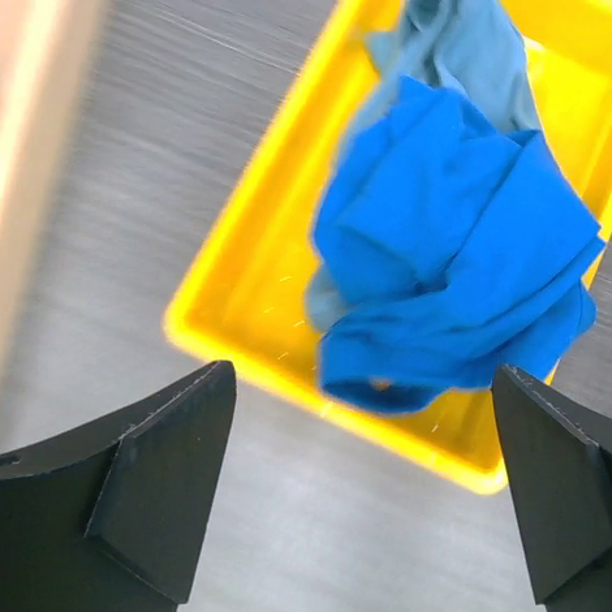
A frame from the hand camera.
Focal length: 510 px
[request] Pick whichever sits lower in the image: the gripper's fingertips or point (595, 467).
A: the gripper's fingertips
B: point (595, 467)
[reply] B: point (595, 467)
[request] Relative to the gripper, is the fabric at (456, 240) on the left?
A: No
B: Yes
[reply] A: No
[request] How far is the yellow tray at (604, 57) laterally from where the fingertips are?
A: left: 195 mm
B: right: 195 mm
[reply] B: right: 195 mm
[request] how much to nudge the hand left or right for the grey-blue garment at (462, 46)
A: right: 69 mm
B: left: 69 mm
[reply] A: right: 69 mm
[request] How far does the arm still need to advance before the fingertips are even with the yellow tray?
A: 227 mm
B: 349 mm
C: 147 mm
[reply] B: 349 mm
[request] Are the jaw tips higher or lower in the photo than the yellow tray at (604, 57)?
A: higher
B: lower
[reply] B: lower
